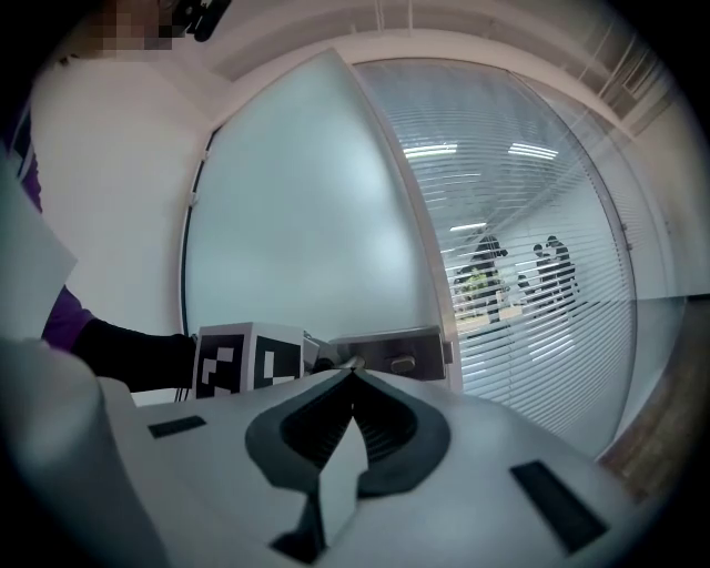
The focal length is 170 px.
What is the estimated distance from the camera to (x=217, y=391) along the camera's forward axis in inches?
3.51

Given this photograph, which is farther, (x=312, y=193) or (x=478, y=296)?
(x=312, y=193)

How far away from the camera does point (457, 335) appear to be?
315mm

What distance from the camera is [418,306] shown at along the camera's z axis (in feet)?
1.19

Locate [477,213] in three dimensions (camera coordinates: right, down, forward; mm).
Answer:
(308, -176, 344)

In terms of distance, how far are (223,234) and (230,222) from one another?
50 mm

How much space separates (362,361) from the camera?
227 mm

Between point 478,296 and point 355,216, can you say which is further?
point 355,216

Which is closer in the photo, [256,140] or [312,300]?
[312,300]

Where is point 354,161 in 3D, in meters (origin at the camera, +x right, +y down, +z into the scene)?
(0.001, -0.363, 0.431)

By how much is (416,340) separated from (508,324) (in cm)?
29.9

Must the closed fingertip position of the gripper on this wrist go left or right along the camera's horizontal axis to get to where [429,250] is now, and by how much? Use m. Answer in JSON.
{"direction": "right", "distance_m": 0.172}

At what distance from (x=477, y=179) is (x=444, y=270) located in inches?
11.59

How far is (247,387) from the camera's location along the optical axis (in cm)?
8.7

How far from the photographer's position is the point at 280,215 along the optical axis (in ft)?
1.49

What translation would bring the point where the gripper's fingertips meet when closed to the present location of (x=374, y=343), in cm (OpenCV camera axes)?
(3.6, 3.1, 12.1)

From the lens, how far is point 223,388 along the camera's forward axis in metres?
0.09

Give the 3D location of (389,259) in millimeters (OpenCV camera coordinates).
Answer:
(85, -59, 387)

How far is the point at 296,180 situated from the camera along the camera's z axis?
460 millimetres

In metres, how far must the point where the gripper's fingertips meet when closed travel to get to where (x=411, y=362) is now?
0.13

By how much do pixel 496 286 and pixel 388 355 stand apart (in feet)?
1.03

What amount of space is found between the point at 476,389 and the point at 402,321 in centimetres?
25.1

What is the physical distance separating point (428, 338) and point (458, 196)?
1.221 feet

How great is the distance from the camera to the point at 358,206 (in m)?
0.41

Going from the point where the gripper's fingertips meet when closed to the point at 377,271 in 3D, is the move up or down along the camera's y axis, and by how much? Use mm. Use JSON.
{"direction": "up", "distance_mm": 83}

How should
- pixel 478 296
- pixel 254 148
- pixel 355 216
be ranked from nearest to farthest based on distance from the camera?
1. pixel 478 296
2. pixel 355 216
3. pixel 254 148

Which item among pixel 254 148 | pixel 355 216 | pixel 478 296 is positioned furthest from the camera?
pixel 254 148
